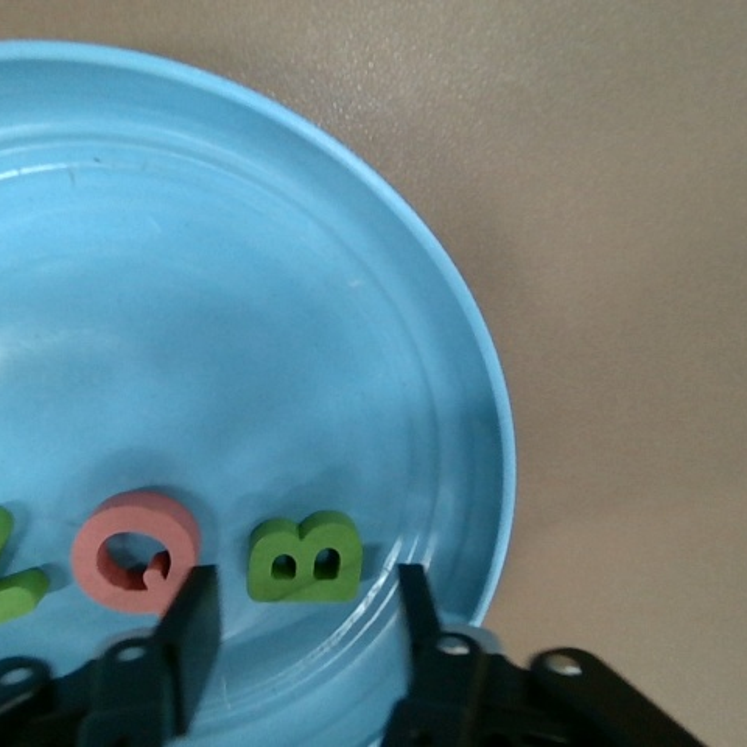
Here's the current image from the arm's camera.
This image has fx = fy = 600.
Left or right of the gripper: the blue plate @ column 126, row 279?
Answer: left
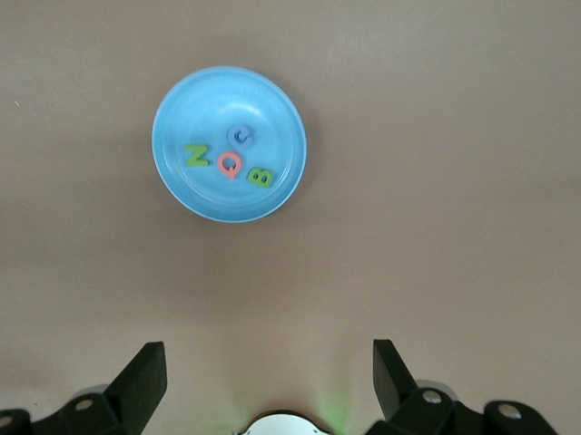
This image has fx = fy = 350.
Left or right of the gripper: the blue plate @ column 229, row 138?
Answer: left
